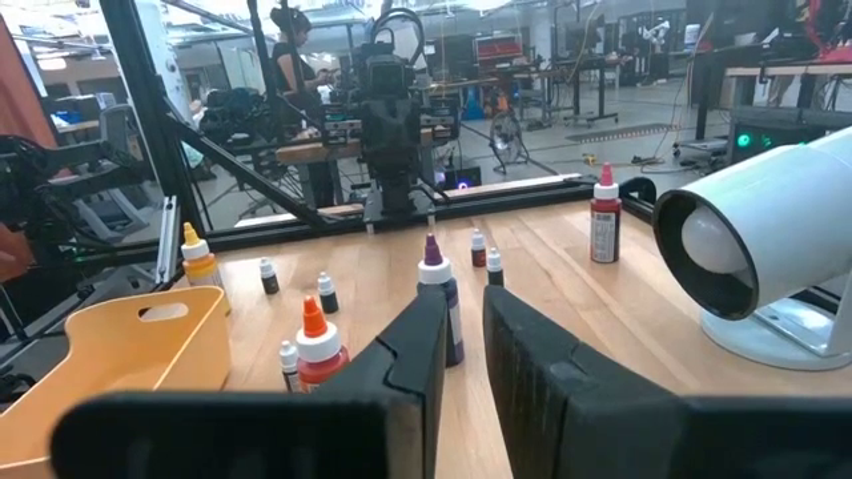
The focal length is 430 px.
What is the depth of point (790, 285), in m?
0.296
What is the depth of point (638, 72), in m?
4.285
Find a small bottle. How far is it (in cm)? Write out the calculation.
Position in the image: (324, 354)
Edge pixels: (297, 344), (341, 344)
Span in the image = 341 - 297 = 44 px
Physical span ≈ 2.8 cm
Depth = focal length × physical span / span in the image = 430 × 2.8 / 44 = 27.4 cm
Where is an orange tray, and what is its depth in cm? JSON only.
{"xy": [149, 338], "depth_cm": 40.7}
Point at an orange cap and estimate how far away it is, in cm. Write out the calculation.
Position in the image: (314, 326)
Edge pixels: (315, 300), (315, 337)
Span in the image = 337 - 300 = 37 px
Physical span ≈ 2.4 cm
Depth = focal length × physical span / span in the image = 430 × 2.4 / 37 = 27.9 cm
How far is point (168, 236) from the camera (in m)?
0.691
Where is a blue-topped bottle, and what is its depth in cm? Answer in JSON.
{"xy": [433, 268], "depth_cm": 35.9}
